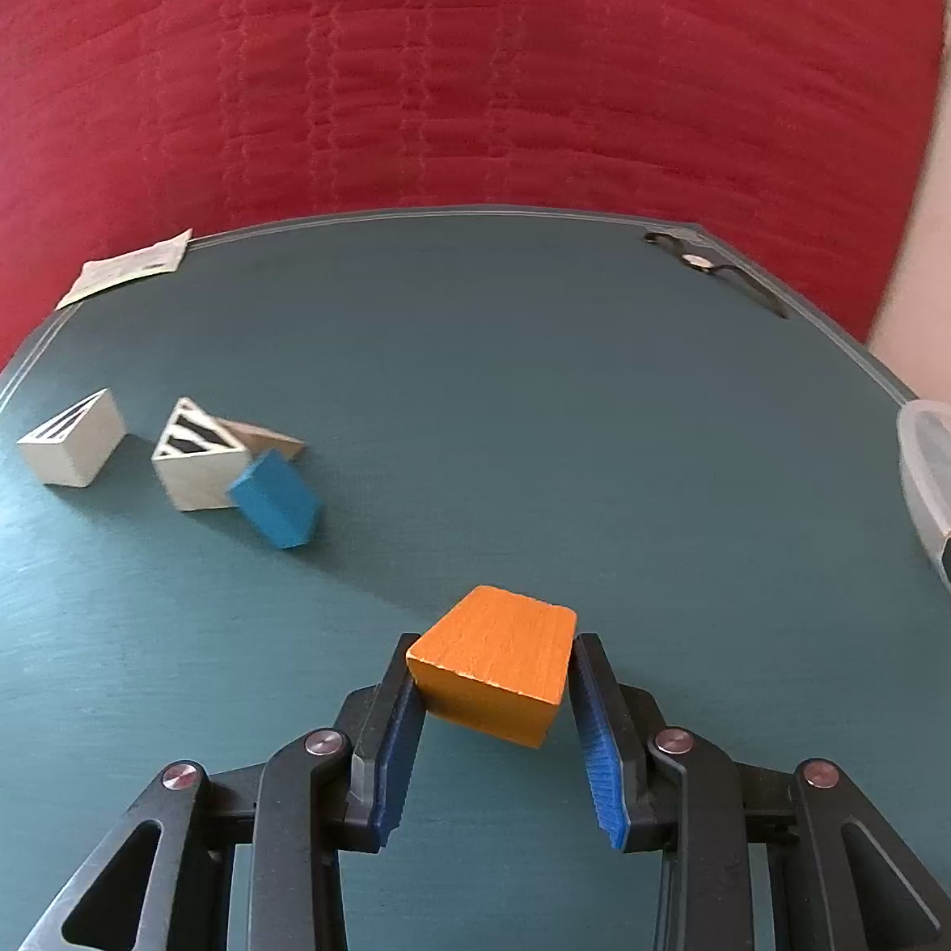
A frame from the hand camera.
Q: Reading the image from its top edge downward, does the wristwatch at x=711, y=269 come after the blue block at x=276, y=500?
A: no
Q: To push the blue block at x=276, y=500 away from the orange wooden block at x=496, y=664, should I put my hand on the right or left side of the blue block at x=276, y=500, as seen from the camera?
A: right
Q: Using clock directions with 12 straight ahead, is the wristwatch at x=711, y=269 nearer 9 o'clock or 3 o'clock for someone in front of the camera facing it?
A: 9 o'clock
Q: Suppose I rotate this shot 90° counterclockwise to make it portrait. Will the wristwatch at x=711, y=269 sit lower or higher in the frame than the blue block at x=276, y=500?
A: higher
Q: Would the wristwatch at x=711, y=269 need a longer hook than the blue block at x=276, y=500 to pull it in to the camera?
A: yes
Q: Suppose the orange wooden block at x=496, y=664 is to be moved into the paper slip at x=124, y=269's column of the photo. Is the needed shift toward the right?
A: no
